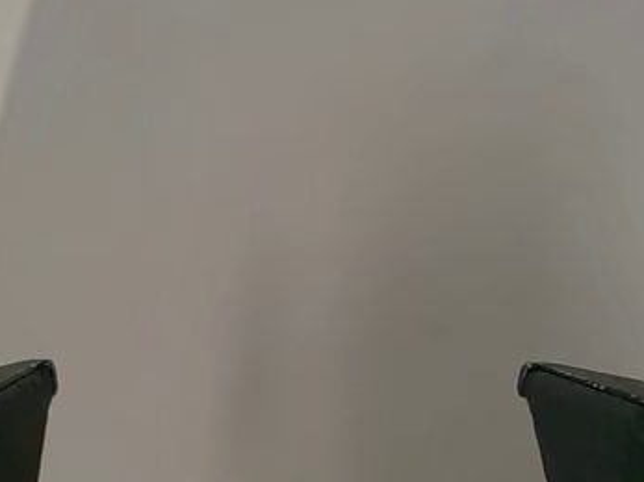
In this picture, how far from the camera is the spot at (4,390), in millimeters? Answer: 76 mm.
Tell me how far into the scene the spot at (559,403) sits, measured from the camera. Answer in millimeters. Answer: 95 mm.
For this image, determine the depth of the spot at (552,382). Answer in millimeters. Answer: 97 mm.
From the spot at (28,462), how far is the spot at (4,390), in millimeters? Answer: 11 mm.
Now find how far the spot at (622,425) is from the spot at (552,382). Answer in millimeters. Answer: 17 mm.
